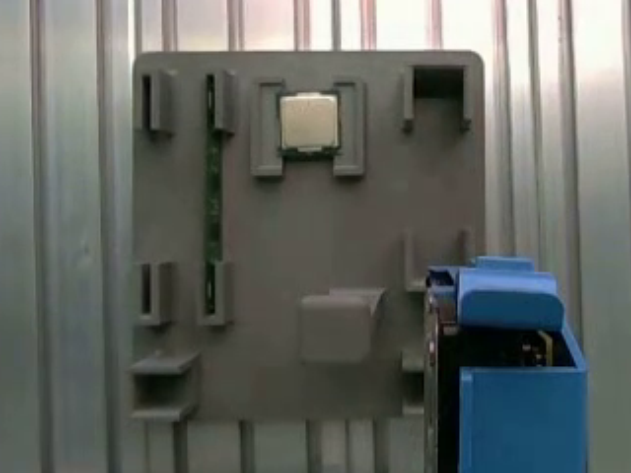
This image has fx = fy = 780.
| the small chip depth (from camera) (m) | 0.449 |
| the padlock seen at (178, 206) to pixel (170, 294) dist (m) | Not found |
